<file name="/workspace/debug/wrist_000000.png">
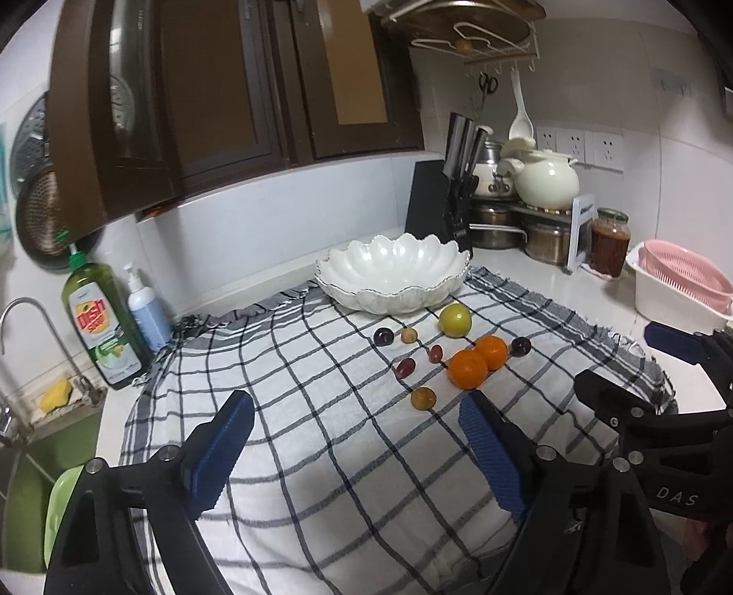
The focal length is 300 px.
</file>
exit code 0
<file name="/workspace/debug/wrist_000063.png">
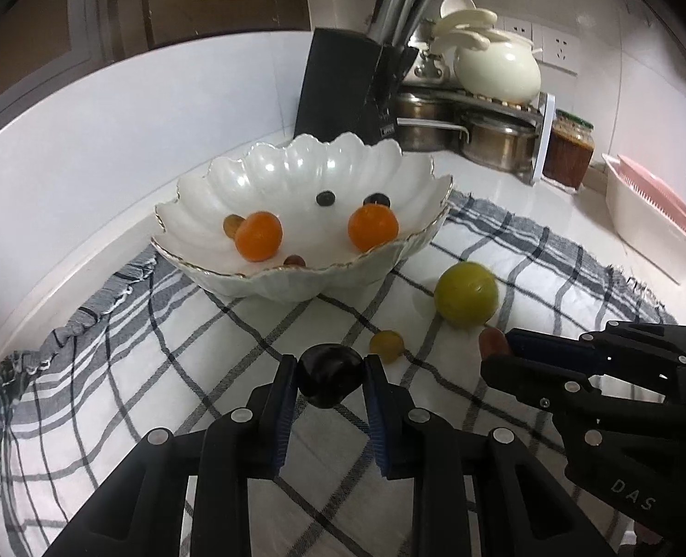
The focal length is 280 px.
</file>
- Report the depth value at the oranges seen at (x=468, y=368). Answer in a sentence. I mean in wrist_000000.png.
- The estimated depth of the oranges seen at (x=468, y=368) from the camera is 30.7 cm.
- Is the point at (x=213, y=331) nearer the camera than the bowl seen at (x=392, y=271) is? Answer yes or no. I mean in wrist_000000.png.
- Yes.
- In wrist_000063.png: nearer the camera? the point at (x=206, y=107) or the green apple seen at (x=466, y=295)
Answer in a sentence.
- For the point at (x=206, y=107) versus the green apple seen at (x=466, y=295), closer to the camera is the green apple seen at (x=466, y=295).
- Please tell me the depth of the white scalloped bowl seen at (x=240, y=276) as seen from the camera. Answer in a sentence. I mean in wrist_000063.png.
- By my estimate, the white scalloped bowl seen at (x=240, y=276) is 16.3 cm from the camera.
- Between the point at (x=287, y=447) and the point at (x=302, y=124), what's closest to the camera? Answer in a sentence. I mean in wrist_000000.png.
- For the point at (x=287, y=447) versus the point at (x=302, y=124), closer to the camera is the point at (x=287, y=447).
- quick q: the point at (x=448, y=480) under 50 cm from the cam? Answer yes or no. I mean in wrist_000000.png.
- Yes.
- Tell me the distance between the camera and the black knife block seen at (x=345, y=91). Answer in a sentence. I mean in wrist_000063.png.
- The distance between the lens and the black knife block seen at (x=345, y=91) is 31.5 cm.
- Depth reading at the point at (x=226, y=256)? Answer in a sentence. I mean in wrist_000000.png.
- Looking through the camera, the point at (x=226, y=256) is about 54.2 cm away.
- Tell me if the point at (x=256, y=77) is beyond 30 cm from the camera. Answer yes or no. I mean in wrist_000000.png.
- Yes.
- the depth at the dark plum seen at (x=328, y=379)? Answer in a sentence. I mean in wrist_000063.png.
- The z-distance from the camera to the dark plum seen at (x=328, y=379) is 10.5 cm.
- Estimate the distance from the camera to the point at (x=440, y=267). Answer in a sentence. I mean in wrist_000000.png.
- The scene depth at the point at (x=440, y=267) is 57.6 cm.
